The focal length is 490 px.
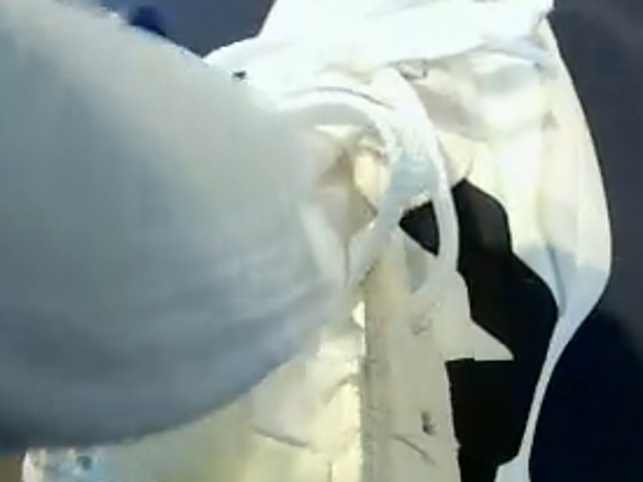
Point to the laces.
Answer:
(461, 47)

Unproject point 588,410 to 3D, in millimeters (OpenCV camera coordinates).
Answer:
(118, 76, 187)

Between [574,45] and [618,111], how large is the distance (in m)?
0.045

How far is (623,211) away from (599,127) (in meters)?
0.045

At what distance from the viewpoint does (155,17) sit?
37.2 cm

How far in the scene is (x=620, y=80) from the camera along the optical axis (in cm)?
20.9

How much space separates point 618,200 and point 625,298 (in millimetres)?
47

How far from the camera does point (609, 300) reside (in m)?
0.193

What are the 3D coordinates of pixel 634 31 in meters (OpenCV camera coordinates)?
(0.156, -0.122, 0.210)

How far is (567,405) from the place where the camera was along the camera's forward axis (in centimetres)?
19.2

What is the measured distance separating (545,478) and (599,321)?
0.257ft

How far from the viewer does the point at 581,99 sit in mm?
216

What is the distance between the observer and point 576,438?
0.187 m

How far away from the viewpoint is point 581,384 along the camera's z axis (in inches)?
7.52

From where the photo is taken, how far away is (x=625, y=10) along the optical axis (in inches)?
8.43
